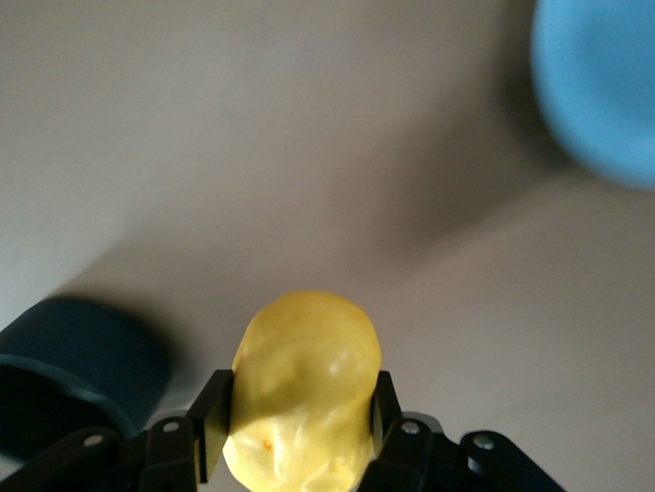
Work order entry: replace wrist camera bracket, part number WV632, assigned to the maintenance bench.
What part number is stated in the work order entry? WV632
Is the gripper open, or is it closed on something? Closed on an object
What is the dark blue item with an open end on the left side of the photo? It appears to be a dark blue, hollow, rounded container resembling a cup.
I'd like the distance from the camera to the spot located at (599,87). Depth: 23.0 cm.
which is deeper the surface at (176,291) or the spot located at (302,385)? The surface at (176,291) is more distant.
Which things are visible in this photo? The photo shows a lumpy yellow object, black gripper fingers, a dark blue cup-like container, a light blue rounded object and a pale surface.
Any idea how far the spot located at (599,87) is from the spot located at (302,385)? Close to 23.9 cm.
